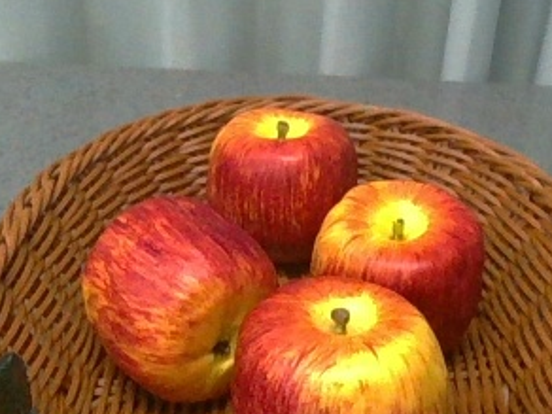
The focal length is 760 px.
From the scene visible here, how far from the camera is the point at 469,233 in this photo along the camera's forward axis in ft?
0.96

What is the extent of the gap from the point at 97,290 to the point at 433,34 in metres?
0.46

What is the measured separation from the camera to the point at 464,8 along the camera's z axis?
619 mm

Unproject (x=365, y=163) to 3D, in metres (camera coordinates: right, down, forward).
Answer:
(0.047, -0.023, 0.398)

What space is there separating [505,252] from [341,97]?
11.83 inches

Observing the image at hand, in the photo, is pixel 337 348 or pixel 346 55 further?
pixel 346 55

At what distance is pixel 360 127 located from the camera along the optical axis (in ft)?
1.31

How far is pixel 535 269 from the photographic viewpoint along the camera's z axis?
1.037ft

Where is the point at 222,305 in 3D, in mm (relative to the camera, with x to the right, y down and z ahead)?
(-19, 34, 265)

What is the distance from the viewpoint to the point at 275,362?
228mm

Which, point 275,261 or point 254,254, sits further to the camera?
point 275,261

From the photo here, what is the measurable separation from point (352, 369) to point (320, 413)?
0.02 meters

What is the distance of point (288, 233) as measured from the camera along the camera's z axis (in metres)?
0.33

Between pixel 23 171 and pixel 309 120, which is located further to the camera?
pixel 23 171

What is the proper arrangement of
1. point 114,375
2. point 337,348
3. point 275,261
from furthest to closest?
point 275,261 > point 114,375 > point 337,348

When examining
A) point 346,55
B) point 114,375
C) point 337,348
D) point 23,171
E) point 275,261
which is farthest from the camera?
point 346,55

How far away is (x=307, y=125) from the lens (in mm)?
347

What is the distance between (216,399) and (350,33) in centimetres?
41.5

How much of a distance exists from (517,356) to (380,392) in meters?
0.10

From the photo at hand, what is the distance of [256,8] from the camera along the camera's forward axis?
654 millimetres

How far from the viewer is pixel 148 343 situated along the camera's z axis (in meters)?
0.26

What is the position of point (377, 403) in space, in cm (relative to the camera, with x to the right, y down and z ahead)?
(3.0, 5.8, 22.4)

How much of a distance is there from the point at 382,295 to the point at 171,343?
0.07m
